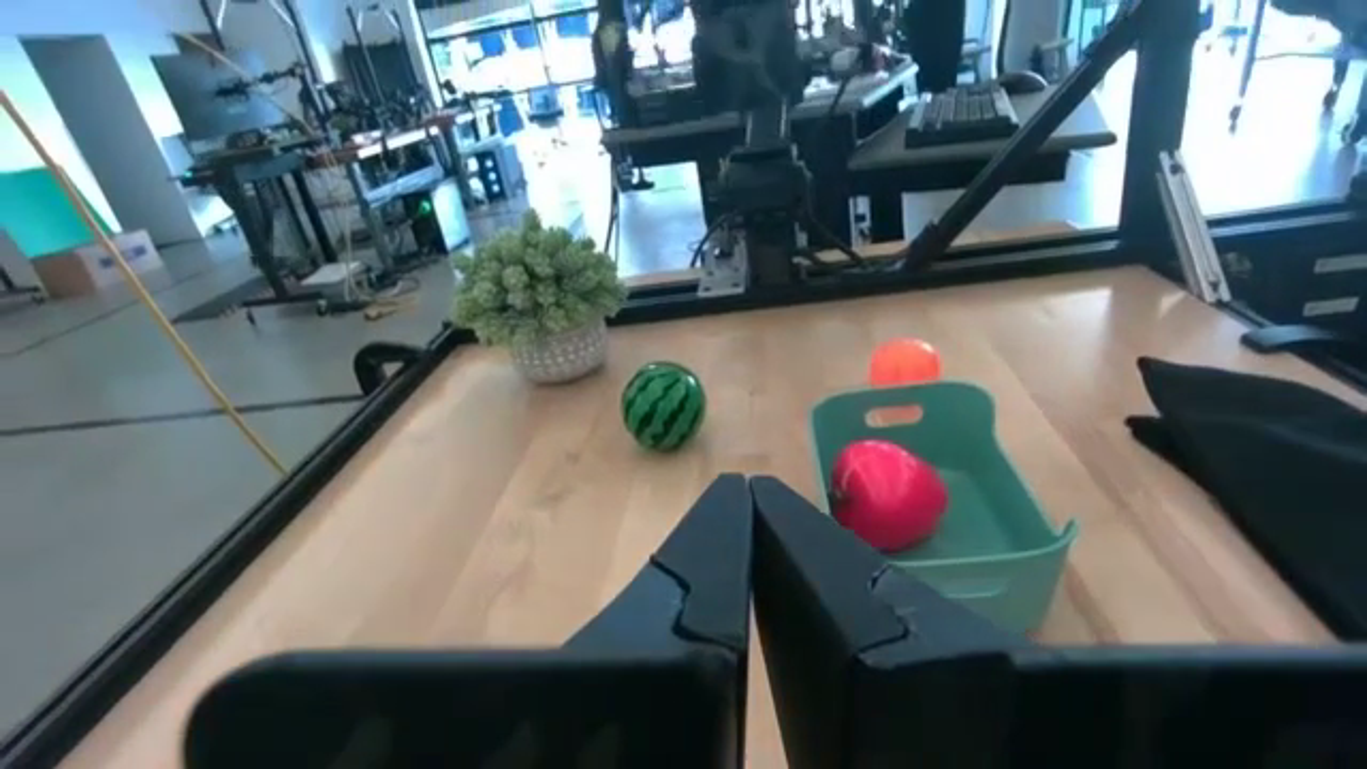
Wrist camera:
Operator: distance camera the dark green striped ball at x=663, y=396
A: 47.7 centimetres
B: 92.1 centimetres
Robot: A: 47.7 centimetres
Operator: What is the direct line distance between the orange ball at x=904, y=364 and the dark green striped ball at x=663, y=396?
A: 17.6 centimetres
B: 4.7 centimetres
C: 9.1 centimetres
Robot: A: 17.6 centimetres
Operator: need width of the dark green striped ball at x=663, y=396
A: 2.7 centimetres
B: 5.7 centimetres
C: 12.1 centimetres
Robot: B: 5.7 centimetres
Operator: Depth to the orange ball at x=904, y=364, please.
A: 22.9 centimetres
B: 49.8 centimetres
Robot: B: 49.8 centimetres
